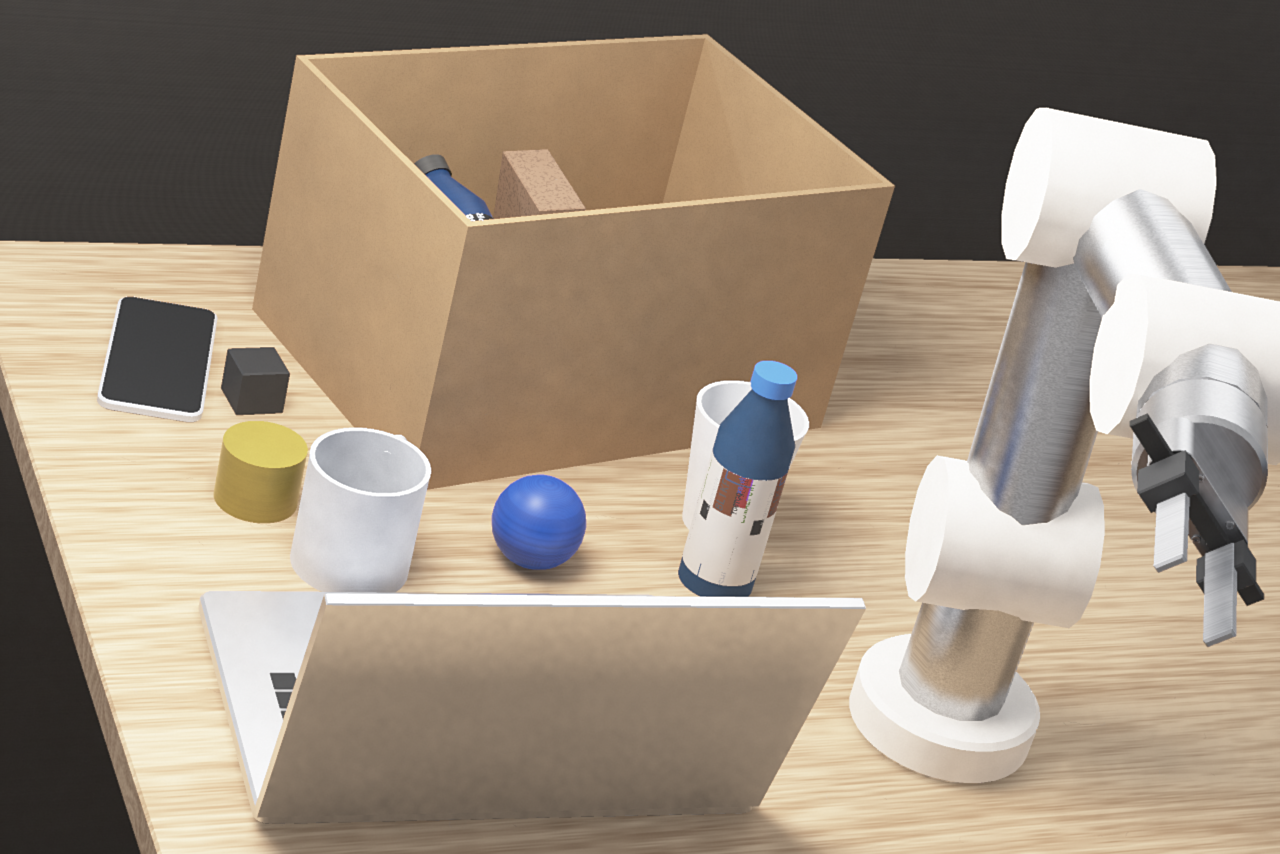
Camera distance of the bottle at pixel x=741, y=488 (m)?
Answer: 1.89
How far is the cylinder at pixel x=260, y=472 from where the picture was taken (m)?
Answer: 1.87
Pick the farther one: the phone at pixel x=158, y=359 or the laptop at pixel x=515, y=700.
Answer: phone
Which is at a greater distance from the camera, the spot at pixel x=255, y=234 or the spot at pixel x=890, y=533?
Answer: spot at pixel x=255, y=234
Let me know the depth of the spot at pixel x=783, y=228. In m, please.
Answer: 2.03
